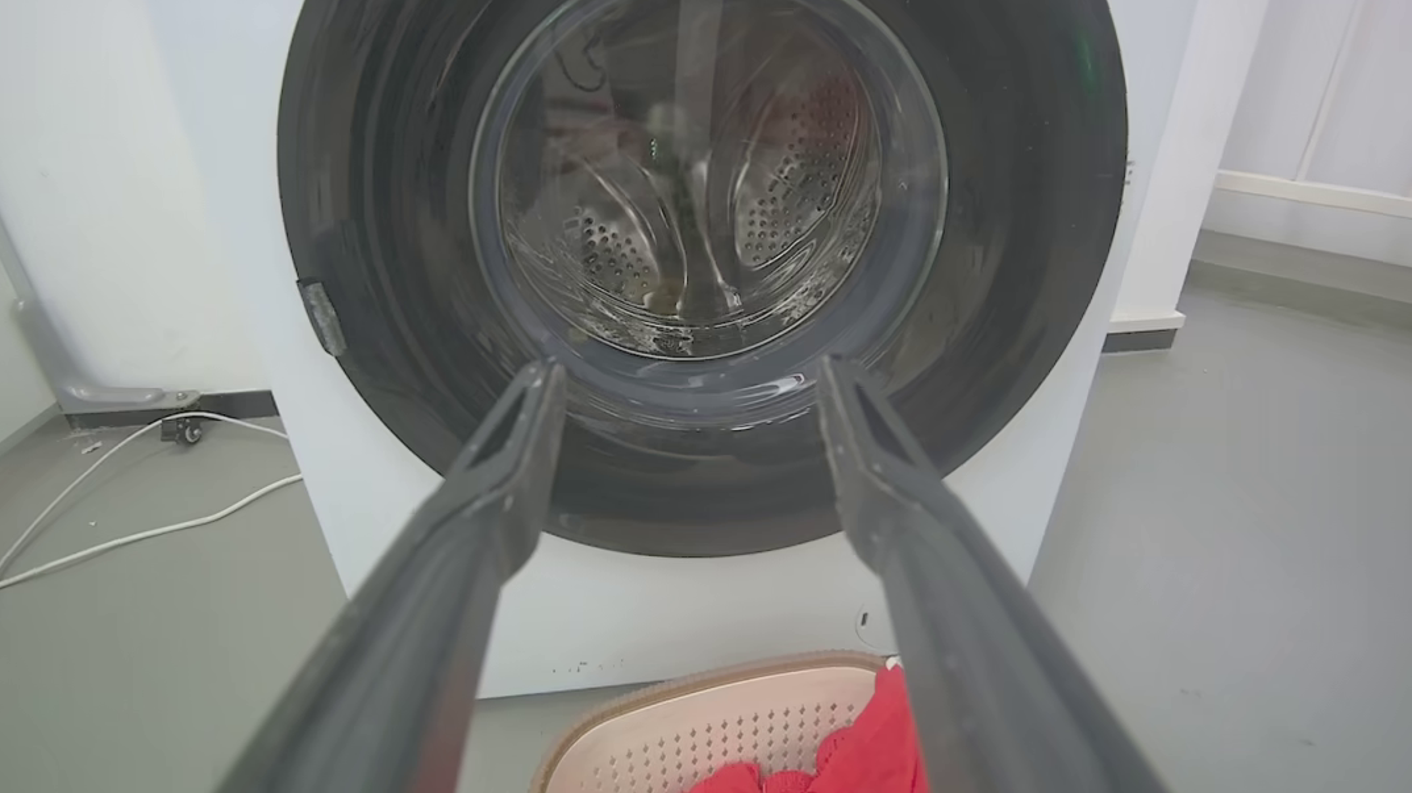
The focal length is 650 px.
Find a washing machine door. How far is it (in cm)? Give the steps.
Pixel: (394, 213)
Endpoints: (284, 220), (1116, 220)
Span in the image = 1116 - 284 = 832 px
Actual span ≈ 48.9 cm
Distance from the camera = focal length · actual span / span in the image = 650 · 48.9 / 832 = 38.2 cm
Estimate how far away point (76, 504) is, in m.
0.91
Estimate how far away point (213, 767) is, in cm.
56.1
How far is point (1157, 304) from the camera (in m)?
1.20
